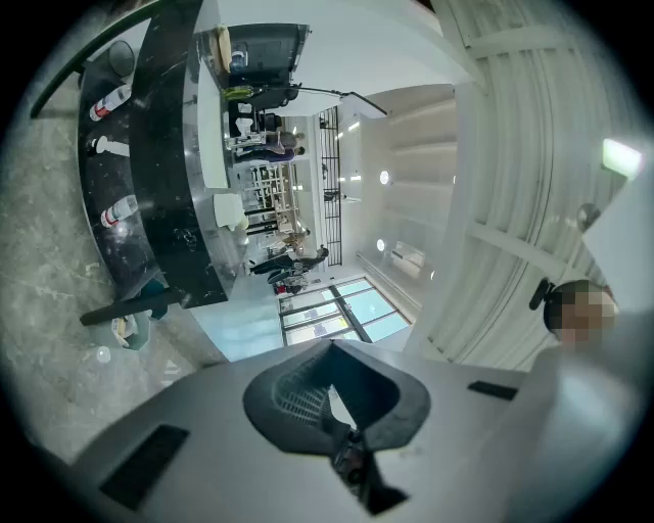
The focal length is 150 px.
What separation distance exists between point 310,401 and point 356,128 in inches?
282.93

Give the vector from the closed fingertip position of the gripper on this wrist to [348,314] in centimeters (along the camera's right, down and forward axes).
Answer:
(71.1, 194.2, 574.7)

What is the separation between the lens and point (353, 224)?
7.177 m

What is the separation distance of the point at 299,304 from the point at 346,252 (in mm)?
3530

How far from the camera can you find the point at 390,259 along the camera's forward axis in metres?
6.419

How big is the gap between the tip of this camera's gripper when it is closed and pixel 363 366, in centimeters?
3.9

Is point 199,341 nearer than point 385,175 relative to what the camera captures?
Yes

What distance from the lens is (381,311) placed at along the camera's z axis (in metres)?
5.892

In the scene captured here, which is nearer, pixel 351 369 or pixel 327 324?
pixel 351 369

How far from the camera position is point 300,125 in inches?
170.52

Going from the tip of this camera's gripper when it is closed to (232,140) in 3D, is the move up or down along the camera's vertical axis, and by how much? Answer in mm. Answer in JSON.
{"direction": "up", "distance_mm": 631}

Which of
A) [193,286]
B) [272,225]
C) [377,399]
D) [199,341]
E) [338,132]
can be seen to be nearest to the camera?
[377,399]

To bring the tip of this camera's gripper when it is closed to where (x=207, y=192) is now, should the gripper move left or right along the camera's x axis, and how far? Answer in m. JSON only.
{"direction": "left", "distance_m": 0.352}

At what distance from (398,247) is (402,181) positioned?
259.7 centimetres

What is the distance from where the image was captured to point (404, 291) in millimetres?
5546

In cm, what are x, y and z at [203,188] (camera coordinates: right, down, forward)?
(-33.6, -19.9, 31.9)

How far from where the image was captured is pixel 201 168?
0.305 metres

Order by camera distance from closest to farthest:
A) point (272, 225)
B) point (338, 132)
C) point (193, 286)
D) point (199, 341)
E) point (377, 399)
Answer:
1. point (377, 399)
2. point (193, 286)
3. point (199, 341)
4. point (272, 225)
5. point (338, 132)

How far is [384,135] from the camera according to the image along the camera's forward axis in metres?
4.639

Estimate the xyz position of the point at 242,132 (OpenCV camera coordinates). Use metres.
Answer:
(-0.963, -1.441, 1.255)

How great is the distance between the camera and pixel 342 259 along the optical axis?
26.513 ft

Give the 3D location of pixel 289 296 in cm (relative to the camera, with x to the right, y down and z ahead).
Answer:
(-183.1, 150.3, 670.9)

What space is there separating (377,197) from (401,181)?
122.9cm

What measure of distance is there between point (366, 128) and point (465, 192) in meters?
5.583

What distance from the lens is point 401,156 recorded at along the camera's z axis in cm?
481.2

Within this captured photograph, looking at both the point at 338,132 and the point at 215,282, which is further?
the point at 338,132

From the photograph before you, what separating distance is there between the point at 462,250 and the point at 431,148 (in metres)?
4.606
